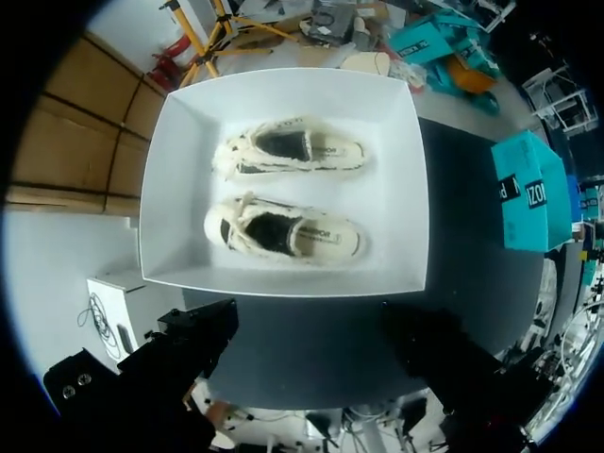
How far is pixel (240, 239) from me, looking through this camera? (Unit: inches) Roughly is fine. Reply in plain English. From the viewpoint of this photo, pixel (240, 239) is 11 in away.
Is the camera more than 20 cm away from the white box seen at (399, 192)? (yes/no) yes
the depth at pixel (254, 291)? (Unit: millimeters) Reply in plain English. The camera sees pixel (254, 291) at a depth of 218 mm.
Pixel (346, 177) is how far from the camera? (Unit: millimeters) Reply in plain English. Relative to the camera, pixel (346, 177) sits at a depth of 344 mm.
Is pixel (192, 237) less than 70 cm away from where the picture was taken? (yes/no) yes
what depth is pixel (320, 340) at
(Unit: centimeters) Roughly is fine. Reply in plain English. From the viewpoint of this photo, pixel (320, 340) is 35 cm away.
